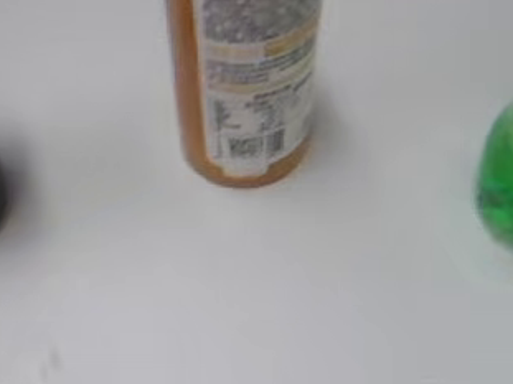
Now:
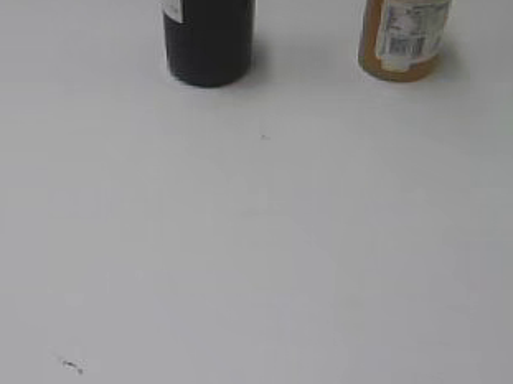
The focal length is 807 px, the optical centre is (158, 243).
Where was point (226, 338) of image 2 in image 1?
out of view
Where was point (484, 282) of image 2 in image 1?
out of view
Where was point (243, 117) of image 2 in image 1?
[15, 306]
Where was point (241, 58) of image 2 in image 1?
out of view
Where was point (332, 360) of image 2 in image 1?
out of view
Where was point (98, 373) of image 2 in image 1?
out of view
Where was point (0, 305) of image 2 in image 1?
out of view
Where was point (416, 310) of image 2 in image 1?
out of view
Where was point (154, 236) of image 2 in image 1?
out of view
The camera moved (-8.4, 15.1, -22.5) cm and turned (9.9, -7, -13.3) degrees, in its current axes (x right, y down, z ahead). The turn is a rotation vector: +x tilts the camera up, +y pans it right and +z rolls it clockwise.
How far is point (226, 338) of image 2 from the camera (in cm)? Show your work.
In image 1: out of view, so can't triangulate
Estimated depth ≈ 41.8 cm
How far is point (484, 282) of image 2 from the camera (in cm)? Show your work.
In image 1: out of view, so can't triangulate
Estimated depth ≈ 43.0 cm
